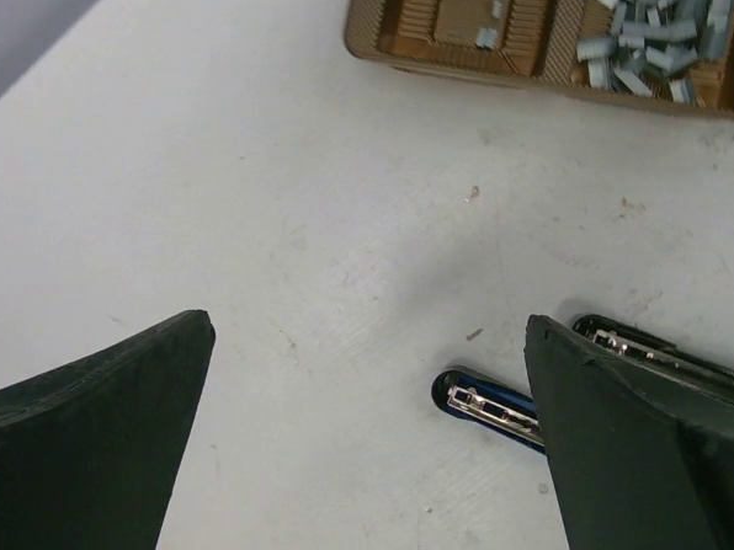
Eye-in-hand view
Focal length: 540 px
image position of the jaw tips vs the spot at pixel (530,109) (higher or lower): lower
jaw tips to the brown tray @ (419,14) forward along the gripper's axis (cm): 26
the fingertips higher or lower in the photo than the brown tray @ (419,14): lower
